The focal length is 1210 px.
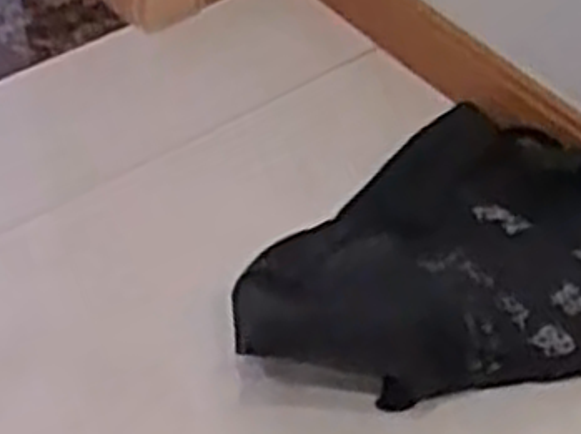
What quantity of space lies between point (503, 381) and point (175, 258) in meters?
0.301

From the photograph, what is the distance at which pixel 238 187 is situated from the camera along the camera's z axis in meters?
1.143

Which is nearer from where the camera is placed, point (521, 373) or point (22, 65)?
point (521, 373)

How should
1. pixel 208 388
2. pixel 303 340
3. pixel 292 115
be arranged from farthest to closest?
1. pixel 292 115
2. pixel 208 388
3. pixel 303 340

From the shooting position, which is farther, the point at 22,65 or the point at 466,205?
the point at 22,65

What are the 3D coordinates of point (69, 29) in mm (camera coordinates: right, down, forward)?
(-246, -210, 1368)

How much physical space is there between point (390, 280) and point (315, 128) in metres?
0.324

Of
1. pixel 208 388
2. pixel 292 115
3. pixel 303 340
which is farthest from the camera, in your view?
pixel 292 115

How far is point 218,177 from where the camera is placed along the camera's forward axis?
1.155 metres

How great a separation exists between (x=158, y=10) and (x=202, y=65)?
135mm

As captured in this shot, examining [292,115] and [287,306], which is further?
[292,115]

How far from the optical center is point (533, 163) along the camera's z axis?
1.104 meters

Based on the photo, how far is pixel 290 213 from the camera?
1.116 m

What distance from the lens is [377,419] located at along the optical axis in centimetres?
98.6

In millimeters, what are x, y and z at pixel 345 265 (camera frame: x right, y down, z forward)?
(44, 39, 973)

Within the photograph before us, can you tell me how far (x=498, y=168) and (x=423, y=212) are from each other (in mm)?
92

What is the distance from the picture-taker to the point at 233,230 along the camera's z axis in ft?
3.560

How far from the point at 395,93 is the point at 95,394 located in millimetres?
445

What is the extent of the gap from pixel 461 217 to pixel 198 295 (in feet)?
0.784

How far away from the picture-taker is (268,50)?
1.303 meters

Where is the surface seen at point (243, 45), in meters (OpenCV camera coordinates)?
(-0.050, -0.184, 1.307)

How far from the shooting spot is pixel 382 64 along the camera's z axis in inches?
50.56

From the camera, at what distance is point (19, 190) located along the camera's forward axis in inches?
43.55
